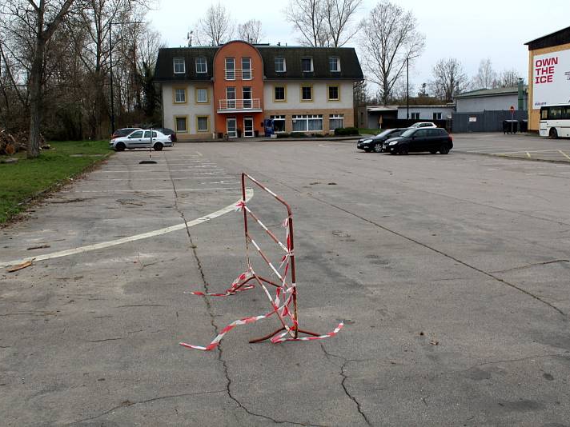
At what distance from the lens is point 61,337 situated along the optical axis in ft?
18.3

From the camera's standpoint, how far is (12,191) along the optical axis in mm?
16526

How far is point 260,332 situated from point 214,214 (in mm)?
8077

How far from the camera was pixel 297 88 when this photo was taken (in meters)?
74.2

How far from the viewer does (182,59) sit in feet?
238

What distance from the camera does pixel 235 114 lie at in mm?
73021

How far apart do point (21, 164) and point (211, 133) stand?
46400 mm

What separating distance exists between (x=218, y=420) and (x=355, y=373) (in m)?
1.18

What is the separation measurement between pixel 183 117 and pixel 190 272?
66406 mm

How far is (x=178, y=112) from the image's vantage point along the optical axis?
238 ft

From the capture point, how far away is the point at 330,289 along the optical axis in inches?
283

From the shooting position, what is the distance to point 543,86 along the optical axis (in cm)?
6019

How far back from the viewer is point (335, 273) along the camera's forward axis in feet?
26.2

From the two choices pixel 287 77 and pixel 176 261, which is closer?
pixel 176 261

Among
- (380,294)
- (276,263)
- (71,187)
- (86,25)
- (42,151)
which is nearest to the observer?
(380,294)

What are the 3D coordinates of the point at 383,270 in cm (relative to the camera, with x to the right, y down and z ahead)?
(124, 72, 806)

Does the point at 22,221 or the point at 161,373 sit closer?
the point at 161,373

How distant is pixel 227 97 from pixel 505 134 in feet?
98.6

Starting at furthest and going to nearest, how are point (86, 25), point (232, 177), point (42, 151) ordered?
point (42, 151) → point (86, 25) → point (232, 177)

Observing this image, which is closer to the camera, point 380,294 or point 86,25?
point 380,294

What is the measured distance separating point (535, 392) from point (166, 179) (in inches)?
769

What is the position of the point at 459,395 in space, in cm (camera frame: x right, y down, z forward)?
(117, 122, 431)

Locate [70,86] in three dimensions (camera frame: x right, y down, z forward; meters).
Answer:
(-16.59, -9.79, 49.69)
